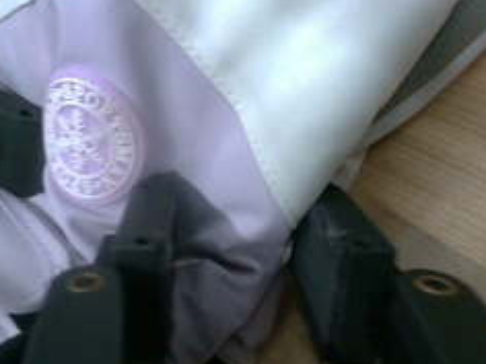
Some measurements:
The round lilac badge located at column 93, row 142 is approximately 0.8 inches in width.
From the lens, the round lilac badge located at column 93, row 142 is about 3.5 inches away.
